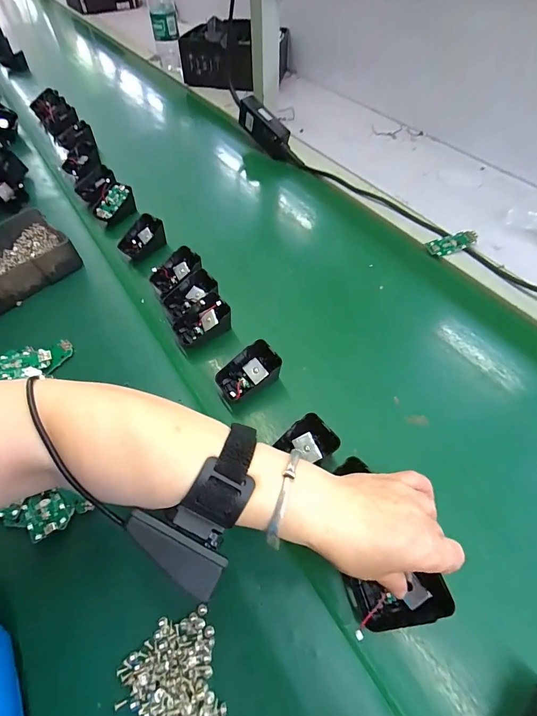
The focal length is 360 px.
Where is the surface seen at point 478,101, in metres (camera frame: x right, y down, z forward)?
(0.521, -0.635, 0.882)

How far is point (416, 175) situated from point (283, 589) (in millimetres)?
689

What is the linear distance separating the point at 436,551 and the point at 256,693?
168mm

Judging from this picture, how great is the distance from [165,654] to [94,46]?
1679 millimetres

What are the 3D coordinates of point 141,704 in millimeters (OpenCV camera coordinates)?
(-90, 246, 253)

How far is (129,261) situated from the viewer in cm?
54.3

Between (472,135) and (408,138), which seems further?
(472,135)

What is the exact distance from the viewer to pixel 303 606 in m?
0.28

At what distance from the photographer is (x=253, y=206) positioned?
3.400 feet

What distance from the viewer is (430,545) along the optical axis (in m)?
0.23

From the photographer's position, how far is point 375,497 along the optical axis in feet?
0.81

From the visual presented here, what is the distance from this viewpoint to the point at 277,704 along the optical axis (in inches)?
10.04

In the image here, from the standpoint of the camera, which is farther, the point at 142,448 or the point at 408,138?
the point at 408,138

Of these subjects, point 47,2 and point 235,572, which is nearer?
point 235,572

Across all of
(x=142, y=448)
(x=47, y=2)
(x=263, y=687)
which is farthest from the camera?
(x=47, y=2)

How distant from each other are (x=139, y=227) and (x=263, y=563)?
0.48 meters

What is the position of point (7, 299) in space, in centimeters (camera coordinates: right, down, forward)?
(-33.9, -7.6, 46.2)

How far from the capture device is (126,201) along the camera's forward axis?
22.36 inches

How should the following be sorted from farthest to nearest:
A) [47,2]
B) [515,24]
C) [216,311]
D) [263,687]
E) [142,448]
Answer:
[47,2]
[515,24]
[216,311]
[263,687]
[142,448]

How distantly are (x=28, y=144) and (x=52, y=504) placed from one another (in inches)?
30.95

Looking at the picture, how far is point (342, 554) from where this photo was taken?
0.742ft

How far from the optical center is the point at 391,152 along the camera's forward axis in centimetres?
70.4

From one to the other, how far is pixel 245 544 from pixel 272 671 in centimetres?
8.6
